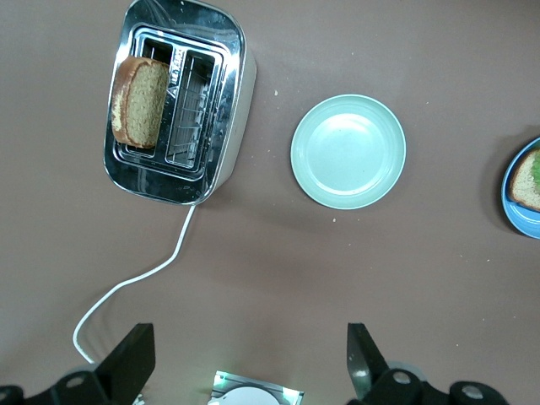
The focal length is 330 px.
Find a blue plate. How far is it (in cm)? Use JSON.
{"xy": [348, 148], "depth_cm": 57.9}
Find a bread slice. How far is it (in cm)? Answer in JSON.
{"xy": [139, 88], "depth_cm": 36.9}
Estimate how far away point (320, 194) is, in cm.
59.2
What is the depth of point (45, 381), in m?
0.72
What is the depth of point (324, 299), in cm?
65.7
